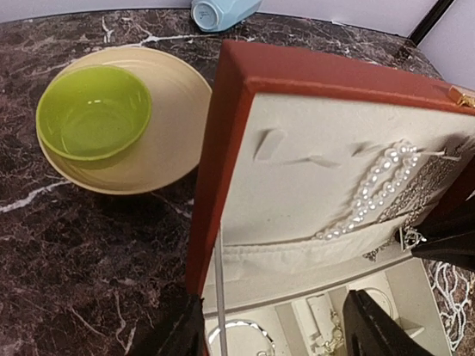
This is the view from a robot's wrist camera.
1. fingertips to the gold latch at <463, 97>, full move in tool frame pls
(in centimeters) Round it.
Go 9 cm right, 6 cm up and 5 cm forward.
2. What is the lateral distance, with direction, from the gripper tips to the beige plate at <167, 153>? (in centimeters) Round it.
For the beige plate at <167, 153>: 11 cm left.
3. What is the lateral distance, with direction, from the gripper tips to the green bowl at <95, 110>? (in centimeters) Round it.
For the green bowl at <95, 110>: 18 cm left.
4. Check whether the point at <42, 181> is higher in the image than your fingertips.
Yes.
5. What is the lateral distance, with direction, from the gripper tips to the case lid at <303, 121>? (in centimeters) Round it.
For the case lid at <303, 121>: 1 cm right.
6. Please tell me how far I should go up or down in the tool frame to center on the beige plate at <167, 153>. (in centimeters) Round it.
It's 3 cm down.
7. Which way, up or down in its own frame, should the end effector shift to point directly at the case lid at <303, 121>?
In the gripper frame, pointing straight at the case lid at <303, 121> requires the gripper to move up.
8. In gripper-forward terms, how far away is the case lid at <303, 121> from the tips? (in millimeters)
Around 43 mm to go.
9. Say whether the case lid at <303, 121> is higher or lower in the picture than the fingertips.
The case lid at <303, 121> is higher in the picture.
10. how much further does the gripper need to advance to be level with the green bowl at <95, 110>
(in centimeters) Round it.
About 20 cm along the axis.
